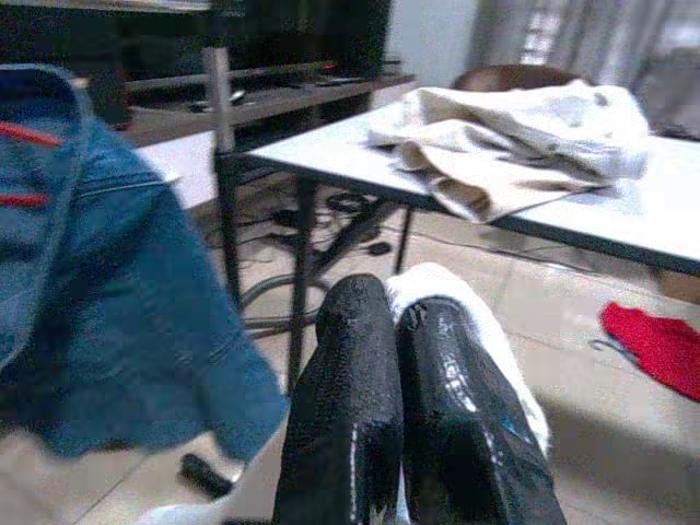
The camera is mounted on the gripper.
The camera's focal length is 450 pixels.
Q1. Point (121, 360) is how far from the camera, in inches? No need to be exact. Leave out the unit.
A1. 15

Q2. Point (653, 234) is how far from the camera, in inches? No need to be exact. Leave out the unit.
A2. 19

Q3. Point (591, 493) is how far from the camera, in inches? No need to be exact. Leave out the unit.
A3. 38

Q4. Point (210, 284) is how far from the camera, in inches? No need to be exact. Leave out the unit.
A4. 14

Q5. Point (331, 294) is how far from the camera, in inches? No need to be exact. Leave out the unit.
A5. 3

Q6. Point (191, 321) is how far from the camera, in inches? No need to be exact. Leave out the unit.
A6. 14

